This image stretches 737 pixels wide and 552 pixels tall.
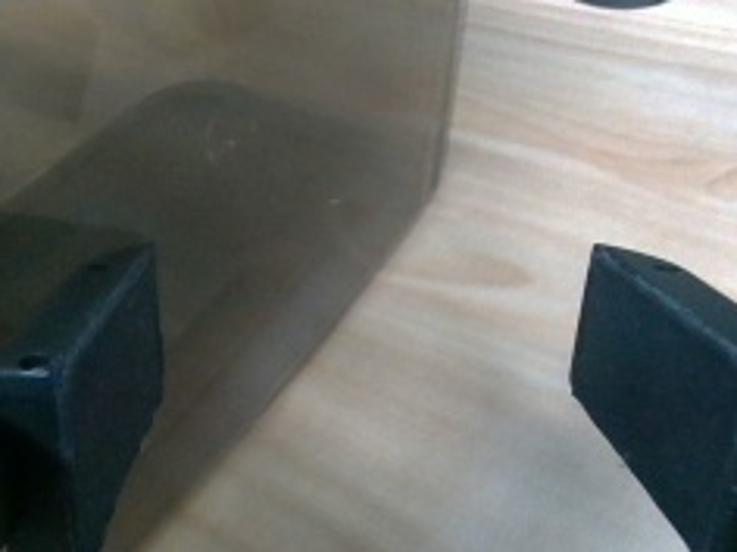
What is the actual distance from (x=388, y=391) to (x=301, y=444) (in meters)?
0.02

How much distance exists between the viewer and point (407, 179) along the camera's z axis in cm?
18.1

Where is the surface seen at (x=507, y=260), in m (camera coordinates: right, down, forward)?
(0.037, -0.004, 0.187)

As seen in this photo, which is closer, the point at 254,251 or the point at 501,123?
the point at 254,251

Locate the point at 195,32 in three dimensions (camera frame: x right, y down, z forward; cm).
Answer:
(-2.2, -3.1, 8.4)

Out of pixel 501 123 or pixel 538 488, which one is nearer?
pixel 538 488

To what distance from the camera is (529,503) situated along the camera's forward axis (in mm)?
144

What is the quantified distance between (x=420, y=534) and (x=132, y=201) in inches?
3.66

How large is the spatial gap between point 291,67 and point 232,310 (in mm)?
46

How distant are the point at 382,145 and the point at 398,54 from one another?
0.02 meters

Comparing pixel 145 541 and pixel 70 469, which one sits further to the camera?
pixel 145 541

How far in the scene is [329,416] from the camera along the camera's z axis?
0.16 metres

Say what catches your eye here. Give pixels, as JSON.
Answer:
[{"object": "box wall", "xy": [29, 154]}]

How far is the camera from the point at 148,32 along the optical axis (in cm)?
7.8

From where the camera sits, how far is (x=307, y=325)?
16.4 centimetres

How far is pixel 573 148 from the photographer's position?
215 millimetres

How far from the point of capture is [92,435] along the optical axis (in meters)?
0.07

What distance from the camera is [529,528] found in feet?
0.46
